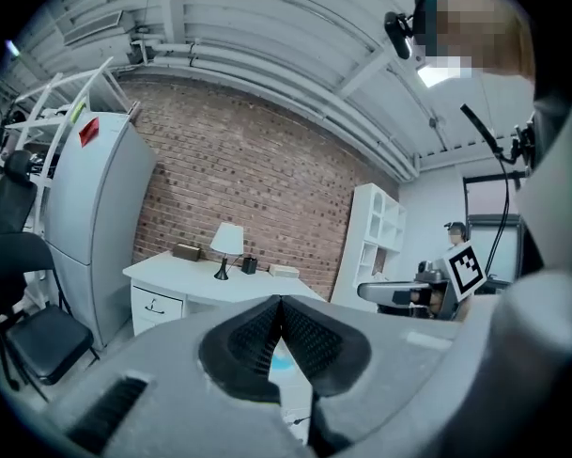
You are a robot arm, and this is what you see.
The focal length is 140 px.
Guess how far the point seen at (249, 265) is from the lens. Give it in meters. Roughly is fine. 1.1m.
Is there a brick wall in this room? Yes, at the back.
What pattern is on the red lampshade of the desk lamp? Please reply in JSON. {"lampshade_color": "white", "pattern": "none, it looks plain", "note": "The lampshade is white, not red."}
Can you tell how far the spot at (284, 235) is from the camera? Give it in meters. Roughly is fine. 1.4m.
Straight-line distance, the spot at (301, 249) to the spot at (208, 203)? Give it in meters. Roughly is fine. 1.0m.
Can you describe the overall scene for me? This is a wide-angle view of an indoor workspace with a brick wall and a white ceiling with exposed beams and pipes. A white desk with a lamp stands against the wall, with a tall white refrigerator and a black chair to the left and white shelves to the right. Dark gripper jaws are in the foreground, and a person is visible in the background on the right.
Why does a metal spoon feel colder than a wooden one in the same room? Metal conducts heat away from your hand faster than wood does, so it feels colder even at the same temperature.
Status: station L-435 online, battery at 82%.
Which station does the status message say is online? Station L-435.
How far are the spot at (163, 306) and the point seen at (249, 265) from each other? Give it in meters. Roughly is fine. 0.6m.
